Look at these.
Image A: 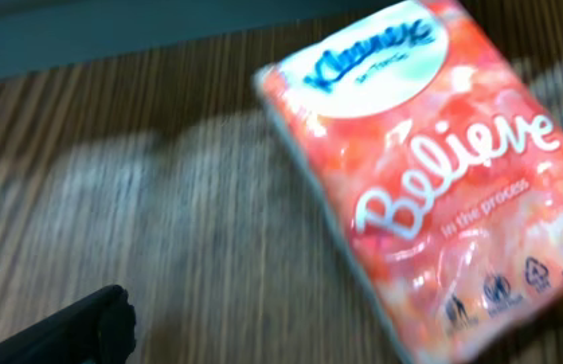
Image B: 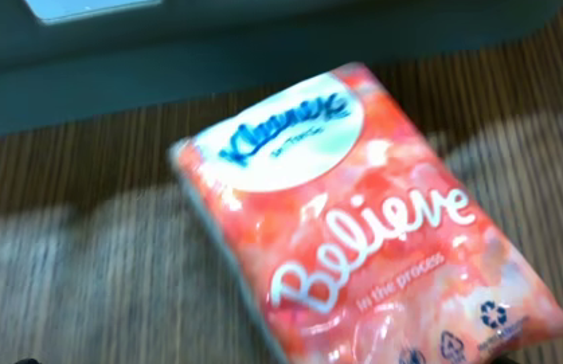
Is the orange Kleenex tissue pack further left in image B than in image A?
Yes
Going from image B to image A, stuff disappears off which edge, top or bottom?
Top
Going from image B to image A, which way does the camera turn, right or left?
Left
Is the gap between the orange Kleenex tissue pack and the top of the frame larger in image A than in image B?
No
